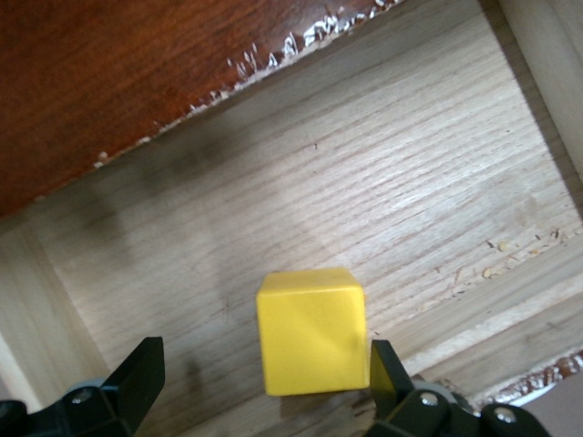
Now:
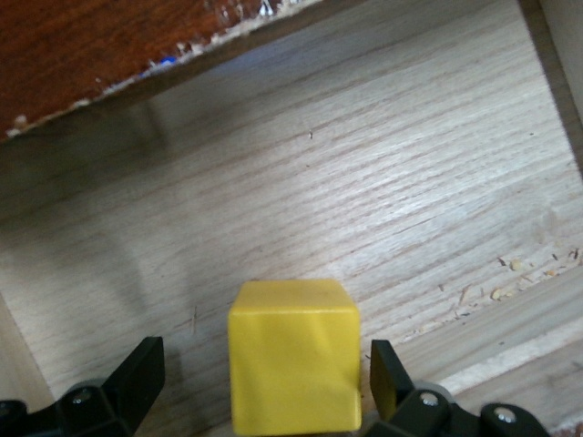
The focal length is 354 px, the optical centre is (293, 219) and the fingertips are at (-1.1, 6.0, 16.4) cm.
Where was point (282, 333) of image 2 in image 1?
[301, 310]
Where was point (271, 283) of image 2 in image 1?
[289, 273]
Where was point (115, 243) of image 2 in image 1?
[157, 247]
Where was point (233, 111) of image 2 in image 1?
[249, 130]
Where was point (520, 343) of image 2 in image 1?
[503, 311]
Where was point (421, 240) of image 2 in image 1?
[417, 230]
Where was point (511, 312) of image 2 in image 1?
[499, 287]
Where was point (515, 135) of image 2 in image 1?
[493, 133]
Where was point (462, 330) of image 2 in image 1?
[457, 305]
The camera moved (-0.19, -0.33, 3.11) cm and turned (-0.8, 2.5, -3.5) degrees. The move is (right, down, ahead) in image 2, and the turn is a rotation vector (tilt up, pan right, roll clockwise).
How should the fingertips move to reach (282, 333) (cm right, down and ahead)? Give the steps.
Same point in image 1: (301, 310)
Lens distortion: small
Corrected for the turn = (301, 310) rotated by (0.8, -2.5, 3.5) degrees = (280, 305)
Parallax in y = 305 - 333 = -28 px
Pixels from centre = 305 - 219 = 86 px
Depth = (focal length * move down - pixels from centre * move ahead) / parallax = (354 * (-0.33) - 86 * 3.11) / (-28) = (-116.82 - 267.46) / (-28) = -384.28 / (-28) = 13.7 cm
Right of the camera = (x - centre x) * depth / focal length = (282 - 293) * 13.7 / 354 = -0.4 cm
Down from the camera = (y - centre y) * depth / focal length = (333 - 219) * 13.7 / 354 = 4.4 cm
From the fingertips = (right, down, depth) - fingertips = (-0.4, 4.4, 13.7) - (-1.1, 6.0, 16.4) = (0.7, -1.6, -2.7) cm
Would closing now pinch that exact spot? no
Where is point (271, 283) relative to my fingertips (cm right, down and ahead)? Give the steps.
Same point in image 1: (289, 273)
Lens distortion: small
Corrected for the turn = (289, 273) rotated by (0.8, -2.5, 3.5) degrees = (270, 267)
Parallax in y = 267 - 283 = -16 px
Pixels from centre = 267 - 219 = 48 px
Depth = (focal length * move down - pixels from centre * move ahead) / parallax = (354 * (-0.33) - 48 * 3.11) / (-16) = (-116.82 - 149.28) / (-16) = -266.1 / (-16) = 16.6 cm
Right of the camera = (x - centre x) * depth / focal length = (271 - 293) * 16.6 / 354 = -1.0 cm
Down from the camera = (y - centre y) * depth / focal length = (283 - 219) * 16.6 / 354 = 3.0 cm
From the fingertips = (right, down, depth) - fingertips = (-1.0, 3.0, 16.6) - (-1.1, 6.0, 16.4) = (0.1, -3.0, 0.2) cm
Would closing now pinch that exact spot? no
